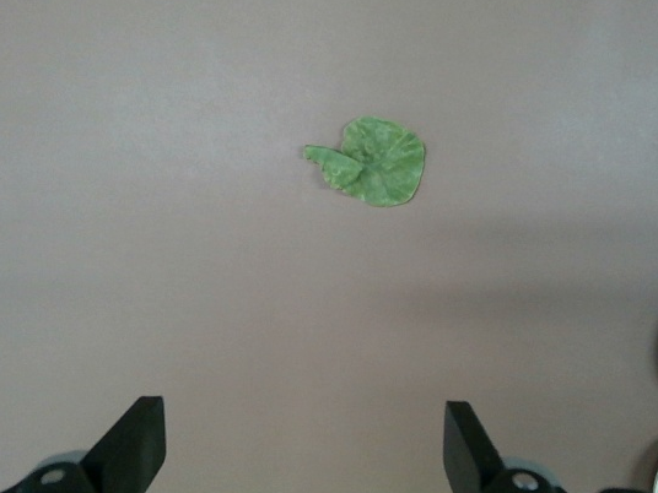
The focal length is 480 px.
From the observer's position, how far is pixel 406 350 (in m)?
0.626

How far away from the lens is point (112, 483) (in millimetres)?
121

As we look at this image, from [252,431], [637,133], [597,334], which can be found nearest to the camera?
[637,133]

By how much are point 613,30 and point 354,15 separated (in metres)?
0.304

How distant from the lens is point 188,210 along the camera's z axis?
0.614 metres

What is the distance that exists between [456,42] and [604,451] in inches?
22.44

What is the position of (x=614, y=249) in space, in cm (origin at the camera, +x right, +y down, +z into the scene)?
(35.8, 0.4, 58.8)

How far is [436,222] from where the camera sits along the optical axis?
597mm

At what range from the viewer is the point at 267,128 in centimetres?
59.1

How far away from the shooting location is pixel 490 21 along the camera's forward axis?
0.554m

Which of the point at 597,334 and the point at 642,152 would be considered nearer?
the point at 642,152

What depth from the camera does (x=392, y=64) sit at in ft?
1.867

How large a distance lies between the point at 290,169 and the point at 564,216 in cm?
34.6

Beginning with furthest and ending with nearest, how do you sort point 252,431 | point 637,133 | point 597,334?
1. point 252,431
2. point 597,334
3. point 637,133

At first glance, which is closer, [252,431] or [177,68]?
[177,68]

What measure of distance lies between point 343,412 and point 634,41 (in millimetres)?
585

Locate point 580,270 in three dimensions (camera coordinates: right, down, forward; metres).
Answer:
(0.318, 0.030, 0.595)

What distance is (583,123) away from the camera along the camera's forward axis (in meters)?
0.566

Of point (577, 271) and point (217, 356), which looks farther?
point (217, 356)

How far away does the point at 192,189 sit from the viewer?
0.610 metres

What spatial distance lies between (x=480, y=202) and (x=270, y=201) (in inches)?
10.36

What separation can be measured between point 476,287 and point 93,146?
1.714ft

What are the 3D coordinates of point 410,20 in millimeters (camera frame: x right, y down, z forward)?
(97, -269, 559)
